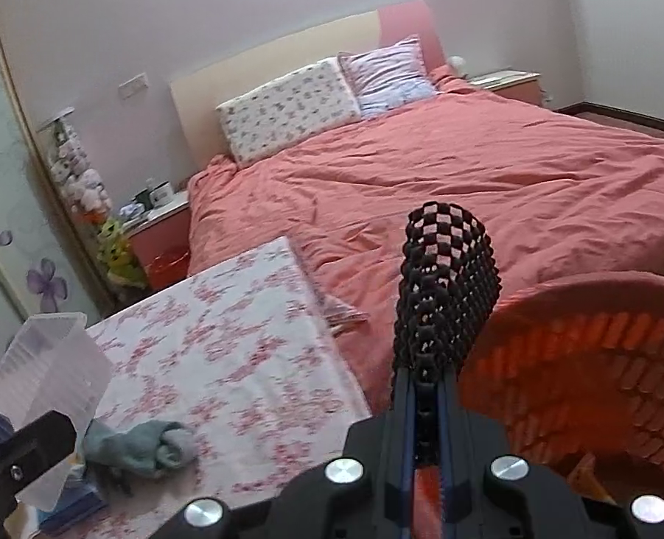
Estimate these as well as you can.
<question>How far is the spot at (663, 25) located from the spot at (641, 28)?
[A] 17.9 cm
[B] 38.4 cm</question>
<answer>A</answer>
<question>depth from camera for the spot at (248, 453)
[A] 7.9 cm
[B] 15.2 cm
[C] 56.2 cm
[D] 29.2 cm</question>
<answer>D</answer>
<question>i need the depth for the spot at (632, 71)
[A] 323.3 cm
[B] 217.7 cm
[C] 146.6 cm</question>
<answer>B</answer>
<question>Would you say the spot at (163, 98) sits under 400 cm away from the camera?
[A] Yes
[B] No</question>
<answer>A</answer>
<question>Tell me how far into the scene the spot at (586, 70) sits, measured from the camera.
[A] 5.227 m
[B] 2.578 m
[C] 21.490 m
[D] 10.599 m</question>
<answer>B</answer>
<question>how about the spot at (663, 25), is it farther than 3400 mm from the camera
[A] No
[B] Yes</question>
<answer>A</answer>
